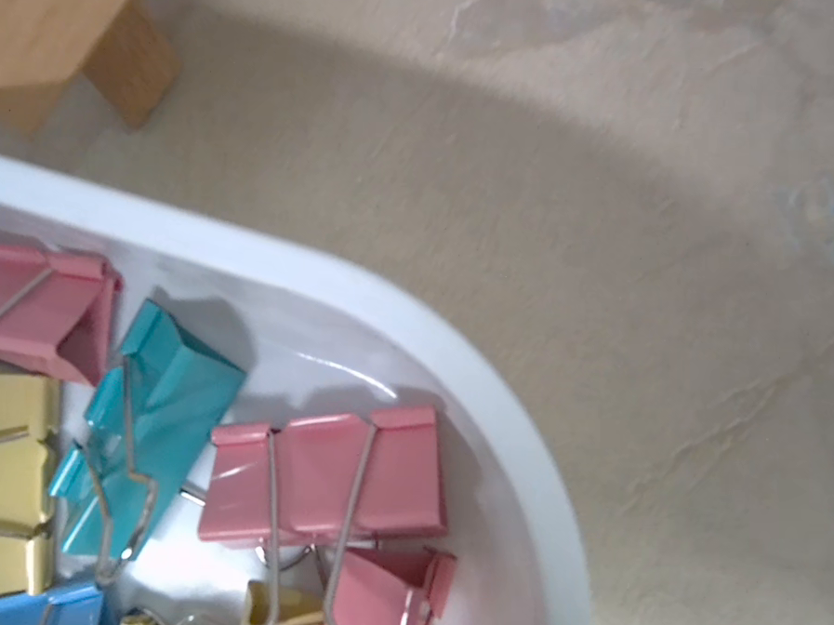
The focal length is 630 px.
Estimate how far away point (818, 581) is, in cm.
13.5
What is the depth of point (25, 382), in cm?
14.6
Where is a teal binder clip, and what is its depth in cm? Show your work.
Pixel: (161, 402)
Edges: (73, 554), (196, 338)
Size in the image = sqrt((196 - 73)**2 + (554 - 338)**2) = 249 px
Actual size ~ 5.8 cm
Depth = focal length * actual size / size in the image = 630 * 5.8 / 249 = 14.7 cm
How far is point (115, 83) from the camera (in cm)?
13.9
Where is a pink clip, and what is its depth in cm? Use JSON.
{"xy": [49, 336], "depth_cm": 13.7}
